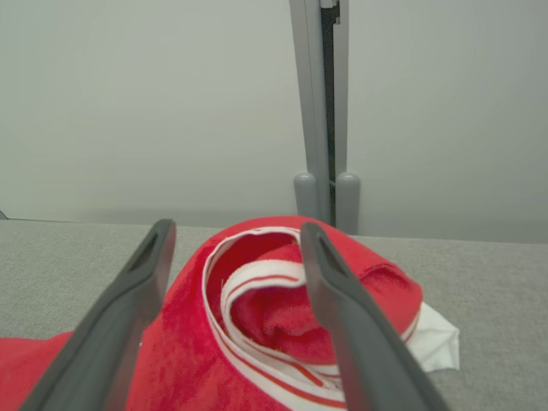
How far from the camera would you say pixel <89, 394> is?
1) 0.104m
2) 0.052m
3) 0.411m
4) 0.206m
2
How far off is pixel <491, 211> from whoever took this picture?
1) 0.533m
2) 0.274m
1
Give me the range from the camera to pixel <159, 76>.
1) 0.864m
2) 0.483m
2
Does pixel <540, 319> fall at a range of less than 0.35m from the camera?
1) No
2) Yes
2
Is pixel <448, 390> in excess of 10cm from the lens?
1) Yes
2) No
1
